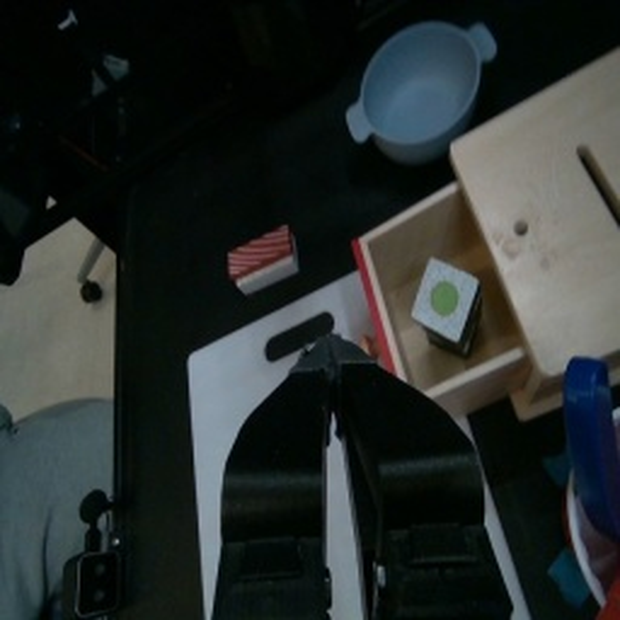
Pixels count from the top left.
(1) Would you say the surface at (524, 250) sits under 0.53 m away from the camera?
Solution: yes
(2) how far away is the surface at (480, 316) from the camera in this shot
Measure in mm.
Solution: 325 mm
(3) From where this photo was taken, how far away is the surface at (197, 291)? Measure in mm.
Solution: 453 mm
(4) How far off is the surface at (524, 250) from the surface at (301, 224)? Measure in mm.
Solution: 243 mm
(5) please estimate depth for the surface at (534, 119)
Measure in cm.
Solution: 25.3 cm
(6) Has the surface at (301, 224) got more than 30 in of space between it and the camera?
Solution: no
